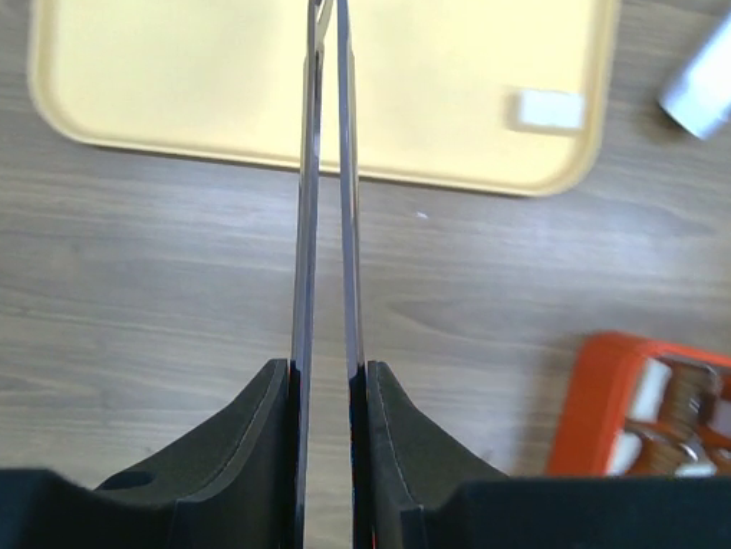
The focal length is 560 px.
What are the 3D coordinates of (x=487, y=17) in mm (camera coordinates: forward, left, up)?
(320, -68, 142)

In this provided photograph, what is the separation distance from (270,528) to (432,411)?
9.15 inches

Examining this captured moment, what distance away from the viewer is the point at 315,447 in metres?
0.325

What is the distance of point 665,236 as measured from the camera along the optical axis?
33.2cm

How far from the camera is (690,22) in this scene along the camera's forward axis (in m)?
0.328

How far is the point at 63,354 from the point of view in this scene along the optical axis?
0.316 metres

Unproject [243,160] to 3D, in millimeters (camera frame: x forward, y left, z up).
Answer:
(306, 66, 62)

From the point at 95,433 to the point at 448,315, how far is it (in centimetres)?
21.7

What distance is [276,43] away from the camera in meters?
0.314

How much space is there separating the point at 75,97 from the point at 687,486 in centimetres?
34.6

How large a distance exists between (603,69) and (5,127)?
333 mm

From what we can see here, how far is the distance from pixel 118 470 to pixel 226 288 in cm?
12.6

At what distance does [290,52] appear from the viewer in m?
0.315

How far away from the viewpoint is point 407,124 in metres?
0.319

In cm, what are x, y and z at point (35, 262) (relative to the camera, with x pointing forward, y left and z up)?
(31.3, 18.7, 0.7)

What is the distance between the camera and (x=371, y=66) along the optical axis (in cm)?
31.7

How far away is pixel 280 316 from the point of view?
321 mm

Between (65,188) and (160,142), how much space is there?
0.060 meters
